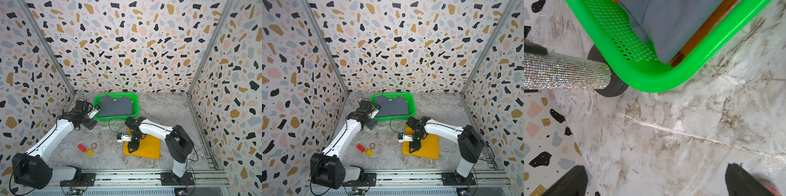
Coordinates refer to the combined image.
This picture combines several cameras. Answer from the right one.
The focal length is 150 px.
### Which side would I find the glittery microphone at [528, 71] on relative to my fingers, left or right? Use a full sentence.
The glittery microphone at [528, 71] is positioned to the gripper's left.

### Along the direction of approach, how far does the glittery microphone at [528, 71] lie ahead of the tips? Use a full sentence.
For the fingertips to be even with the glittery microphone at [528, 71], the arm must advance 6.0 centimetres.

